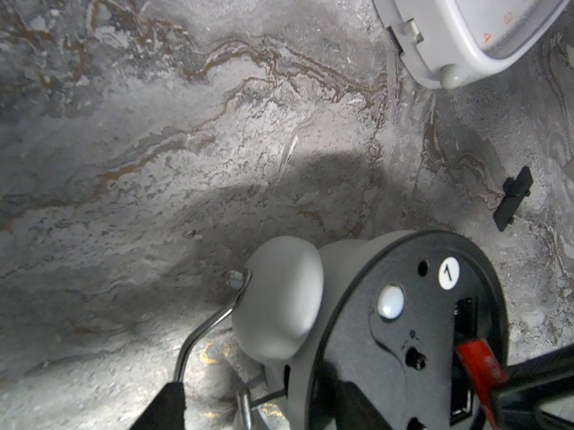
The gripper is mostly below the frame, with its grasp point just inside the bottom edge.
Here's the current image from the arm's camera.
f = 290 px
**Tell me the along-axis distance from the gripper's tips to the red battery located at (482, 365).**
About 26mm.

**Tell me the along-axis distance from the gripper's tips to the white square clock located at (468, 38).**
About 99mm.

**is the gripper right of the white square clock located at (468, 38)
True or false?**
False.

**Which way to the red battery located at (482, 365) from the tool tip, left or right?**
Right.

